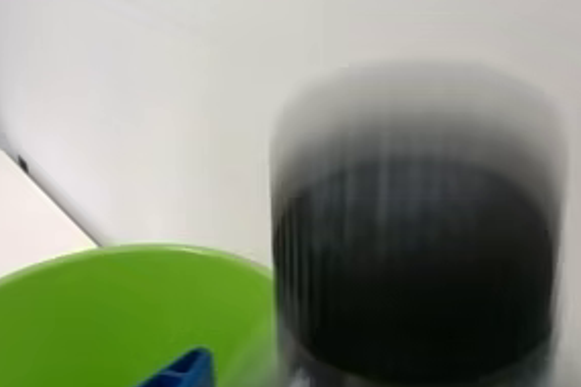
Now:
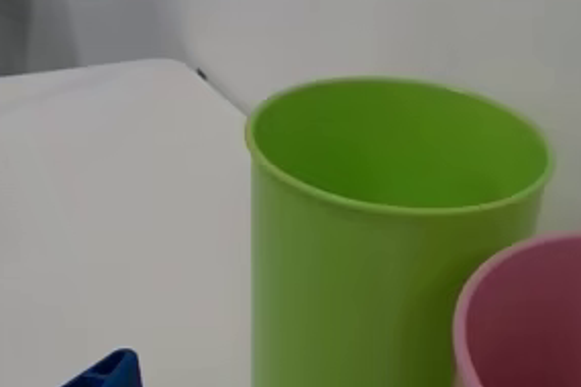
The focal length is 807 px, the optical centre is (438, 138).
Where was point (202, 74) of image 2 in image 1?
[23, 163]
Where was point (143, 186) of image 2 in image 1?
out of view
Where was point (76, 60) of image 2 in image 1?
out of view
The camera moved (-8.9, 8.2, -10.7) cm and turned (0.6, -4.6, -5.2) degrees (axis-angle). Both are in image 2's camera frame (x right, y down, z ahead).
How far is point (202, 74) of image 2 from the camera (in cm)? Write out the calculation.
Match in image 1: (23, 163)
Lens distortion: small
Without the rotation = (23, 163) rotated by (-0.6, 4.6, 5.2) degrees = (101, 137)
Shift in x = 101 - 202 = -101 px
Pixels from centre = 101 - 438 = -337 px
Depth = (focal length * move right - pixels from centre * move ahead) / shift = (807 * (-8.9) - (-337) * (-10.7)) / (-101) = (-7182.3 - 3605.9) / (-101) = -10788.2 / (-101) = 106.8 cm
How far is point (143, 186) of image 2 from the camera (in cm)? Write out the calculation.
Match in image 1: out of view, so can't triangulate
Depth: about 77.4 cm
